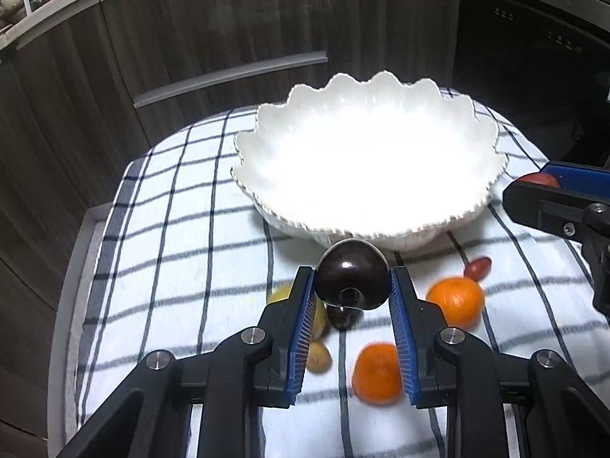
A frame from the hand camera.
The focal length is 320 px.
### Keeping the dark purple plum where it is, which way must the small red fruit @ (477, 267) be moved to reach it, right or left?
Left

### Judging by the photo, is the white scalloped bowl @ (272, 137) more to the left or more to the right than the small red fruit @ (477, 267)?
Left

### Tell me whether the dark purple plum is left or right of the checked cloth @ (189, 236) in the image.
Right

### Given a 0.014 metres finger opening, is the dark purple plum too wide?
Yes

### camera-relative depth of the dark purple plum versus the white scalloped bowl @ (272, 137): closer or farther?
Closer

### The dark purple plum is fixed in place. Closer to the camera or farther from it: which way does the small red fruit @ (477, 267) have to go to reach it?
Closer

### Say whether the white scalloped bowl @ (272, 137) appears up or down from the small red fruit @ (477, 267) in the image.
Up

